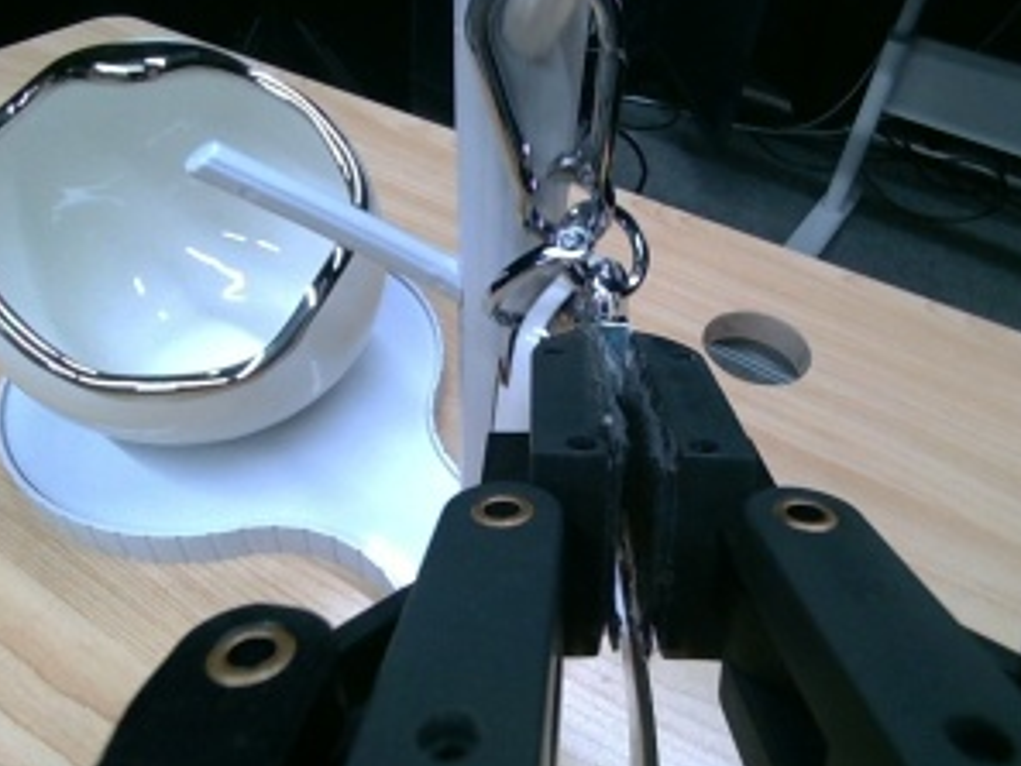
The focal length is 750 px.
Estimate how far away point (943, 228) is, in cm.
159.5
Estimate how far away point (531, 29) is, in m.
0.100
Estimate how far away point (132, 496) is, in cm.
25.2
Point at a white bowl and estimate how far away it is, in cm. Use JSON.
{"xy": [166, 310], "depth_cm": 28.8}
